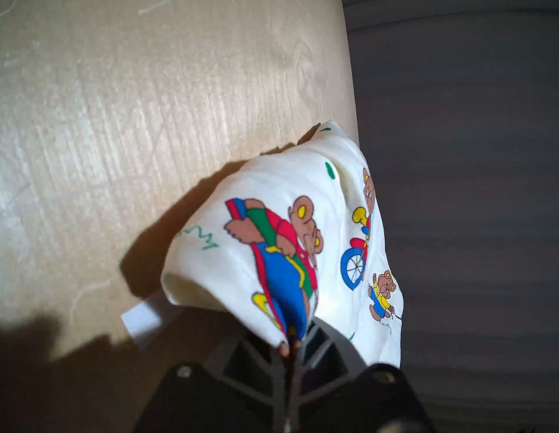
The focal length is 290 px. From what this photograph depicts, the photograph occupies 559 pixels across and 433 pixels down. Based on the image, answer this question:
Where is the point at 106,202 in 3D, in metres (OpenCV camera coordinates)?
(-0.050, -0.004, 0.081)

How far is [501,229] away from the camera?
76.3 cm

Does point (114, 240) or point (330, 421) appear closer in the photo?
point (330, 421)

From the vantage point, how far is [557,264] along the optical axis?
0.715 m

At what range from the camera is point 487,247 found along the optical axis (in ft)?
2.612

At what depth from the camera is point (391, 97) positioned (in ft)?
2.569

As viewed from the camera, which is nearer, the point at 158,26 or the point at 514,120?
the point at 158,26

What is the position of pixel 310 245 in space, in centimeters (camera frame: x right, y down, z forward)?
(1.2, 1.2, 11.6)

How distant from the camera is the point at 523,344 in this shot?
2.756ft

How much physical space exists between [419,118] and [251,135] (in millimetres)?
775

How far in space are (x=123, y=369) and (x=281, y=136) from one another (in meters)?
0.150

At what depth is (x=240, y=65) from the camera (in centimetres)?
14.3

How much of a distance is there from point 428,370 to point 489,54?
3.698ft

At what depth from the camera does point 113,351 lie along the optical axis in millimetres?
79

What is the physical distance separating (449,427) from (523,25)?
1.600 m

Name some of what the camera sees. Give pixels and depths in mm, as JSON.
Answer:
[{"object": "bear shorts", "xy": [288, 239], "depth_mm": 103}]

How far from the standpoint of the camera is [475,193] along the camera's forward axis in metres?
0.764

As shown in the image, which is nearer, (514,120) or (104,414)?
(104,414)
